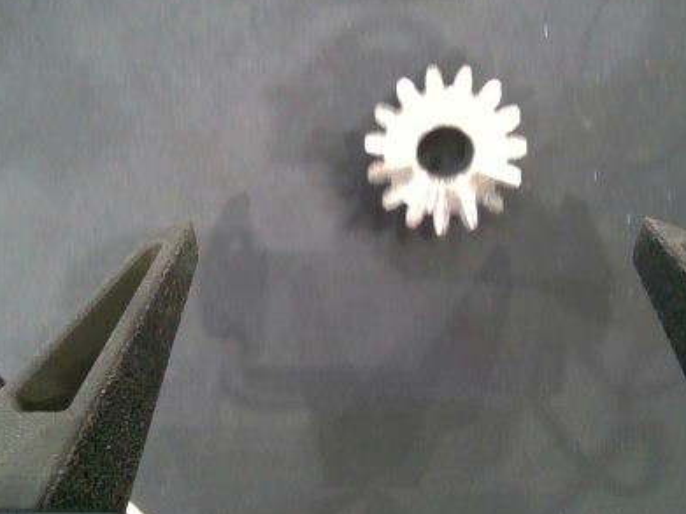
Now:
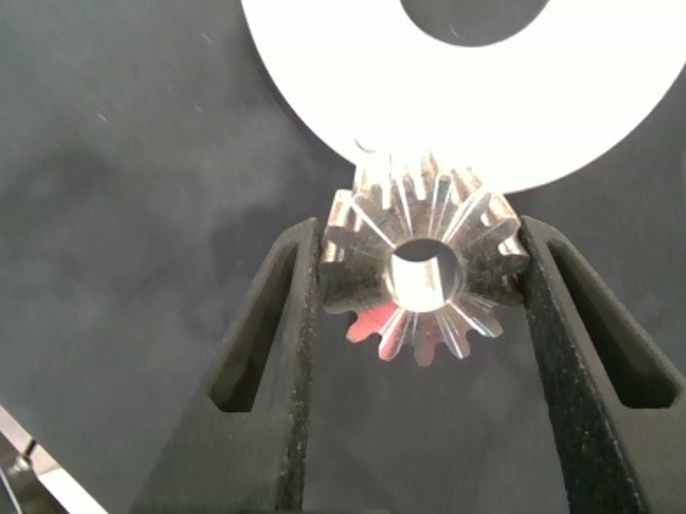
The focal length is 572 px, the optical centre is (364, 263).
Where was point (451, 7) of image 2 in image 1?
out of view
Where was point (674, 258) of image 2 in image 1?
out of view
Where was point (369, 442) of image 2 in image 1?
[360, 329]
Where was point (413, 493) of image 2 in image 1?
[421, 393]
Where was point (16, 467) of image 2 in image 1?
hidden
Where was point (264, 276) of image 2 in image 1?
on the gripper
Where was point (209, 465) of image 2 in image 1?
on the gripper
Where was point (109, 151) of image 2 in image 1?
out of view
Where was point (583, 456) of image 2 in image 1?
on the gripper
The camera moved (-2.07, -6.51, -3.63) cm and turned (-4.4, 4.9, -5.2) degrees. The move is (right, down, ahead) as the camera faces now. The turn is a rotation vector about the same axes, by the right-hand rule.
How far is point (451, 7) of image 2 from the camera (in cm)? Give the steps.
Same point in image 1: out of view, so can't triangulate
Depth ≈ 16.9 cm
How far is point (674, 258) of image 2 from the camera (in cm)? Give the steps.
Same point in image 1: out of view, so can't triangulate
Depth ≈ 19.8 cm
